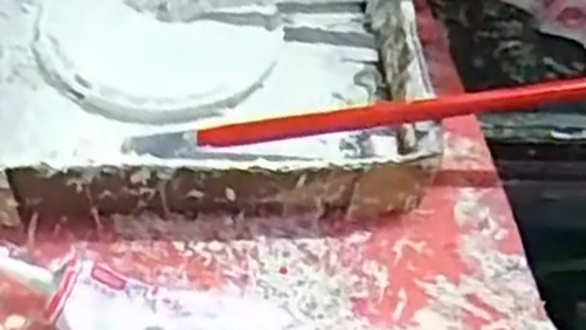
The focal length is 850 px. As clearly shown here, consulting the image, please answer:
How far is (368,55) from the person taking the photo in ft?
1.503

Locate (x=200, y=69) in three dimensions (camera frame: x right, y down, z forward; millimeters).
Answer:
(-49, -51, 449)

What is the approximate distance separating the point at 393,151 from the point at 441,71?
0.064 metres

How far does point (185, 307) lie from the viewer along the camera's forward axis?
33.0 cm

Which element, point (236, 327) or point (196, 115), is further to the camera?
point (196, 115)

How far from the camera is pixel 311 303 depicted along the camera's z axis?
36.2cm

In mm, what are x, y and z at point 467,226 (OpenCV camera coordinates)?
(80, 28, 399)

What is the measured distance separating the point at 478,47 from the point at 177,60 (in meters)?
0.169

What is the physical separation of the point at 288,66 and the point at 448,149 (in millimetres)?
92

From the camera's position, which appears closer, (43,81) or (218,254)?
(218,254)

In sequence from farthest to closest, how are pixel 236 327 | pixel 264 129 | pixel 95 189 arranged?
pixel 264 129 > pixel 95 189 > pixel 236 327

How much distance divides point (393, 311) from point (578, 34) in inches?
7.58

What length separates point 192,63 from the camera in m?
0.448

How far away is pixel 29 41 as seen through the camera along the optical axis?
1.414ft

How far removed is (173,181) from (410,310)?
0.375 ft

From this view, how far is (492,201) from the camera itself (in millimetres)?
408

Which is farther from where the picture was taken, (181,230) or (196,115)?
(196,115)

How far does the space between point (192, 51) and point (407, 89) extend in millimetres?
115

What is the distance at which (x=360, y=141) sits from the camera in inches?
16.43

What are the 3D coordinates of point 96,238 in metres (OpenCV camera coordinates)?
(-0.086, 0.033, 0.369)

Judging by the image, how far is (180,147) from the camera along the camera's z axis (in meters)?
0.387

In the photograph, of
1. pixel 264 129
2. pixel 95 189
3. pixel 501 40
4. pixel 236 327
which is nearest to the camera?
pixel 236 327

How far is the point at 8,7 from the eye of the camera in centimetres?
45.0
